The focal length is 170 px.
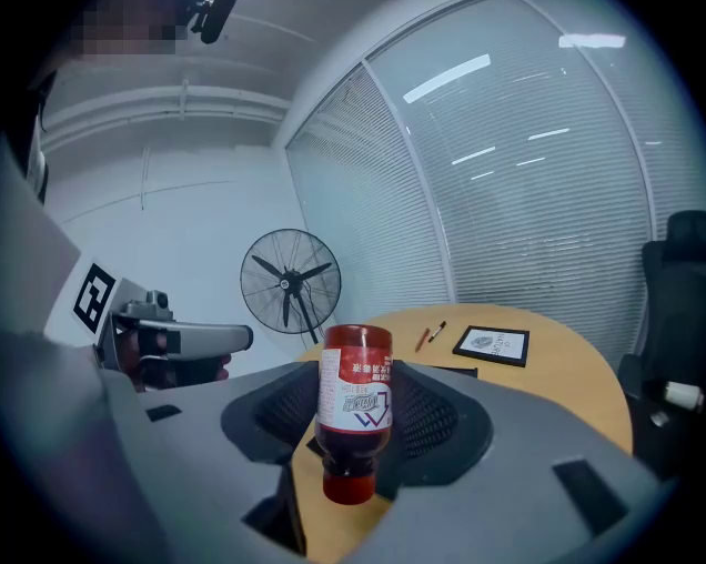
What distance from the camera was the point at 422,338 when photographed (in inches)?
21.98

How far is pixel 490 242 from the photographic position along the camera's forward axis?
2.037 ft

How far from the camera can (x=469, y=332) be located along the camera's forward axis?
478 mm

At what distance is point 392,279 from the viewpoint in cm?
105.0

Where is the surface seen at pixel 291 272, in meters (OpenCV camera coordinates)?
(-0.440, -0.067, 1.158)

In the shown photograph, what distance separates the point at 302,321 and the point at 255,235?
842 mm

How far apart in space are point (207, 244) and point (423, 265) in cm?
157.4

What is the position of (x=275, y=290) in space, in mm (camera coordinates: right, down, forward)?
(-559, 61, 1156)

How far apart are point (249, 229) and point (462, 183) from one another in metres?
1.546

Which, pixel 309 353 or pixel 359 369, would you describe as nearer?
pixel 359 369

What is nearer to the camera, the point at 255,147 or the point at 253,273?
the point at 253,273

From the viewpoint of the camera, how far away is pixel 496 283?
2.123 ft

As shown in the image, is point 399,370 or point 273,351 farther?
point 273,351

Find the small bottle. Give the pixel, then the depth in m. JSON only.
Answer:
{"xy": [355, 412], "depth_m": 0.089}

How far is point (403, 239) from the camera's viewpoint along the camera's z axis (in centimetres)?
91.6

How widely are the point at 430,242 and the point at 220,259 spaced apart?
1.503 m

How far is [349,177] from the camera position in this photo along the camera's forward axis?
39.88 inches

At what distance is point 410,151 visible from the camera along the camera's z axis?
709 mm
